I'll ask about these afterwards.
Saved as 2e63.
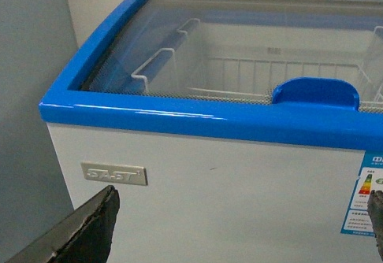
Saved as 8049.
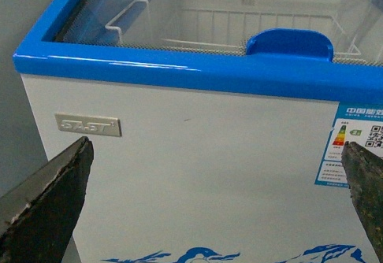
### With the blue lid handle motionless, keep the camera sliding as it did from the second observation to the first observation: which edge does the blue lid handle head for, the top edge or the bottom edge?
The bottom edge.

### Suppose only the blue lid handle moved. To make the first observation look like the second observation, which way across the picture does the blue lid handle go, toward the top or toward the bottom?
Toward the top.

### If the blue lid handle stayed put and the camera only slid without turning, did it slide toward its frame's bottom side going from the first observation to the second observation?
Yes.

